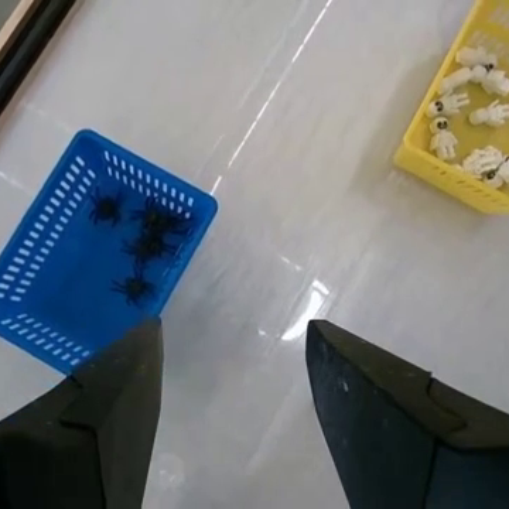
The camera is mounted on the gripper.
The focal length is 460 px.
In the wrist camera image, which vertical direction is the blue basket at (x=47, y=303) from the black spider at (x=160, y=224)? Reply with down or up. Answer: down
Would a 36 cm advance of the gripper push its fingertips past the spot where they're even with the black spider at (x=160, y=224)? Return a boolean. Answer: true
To end up at the blue basket at (x=47, y=303), should the black spider at (x=160, y=224) be nudged left or right? Answer: left
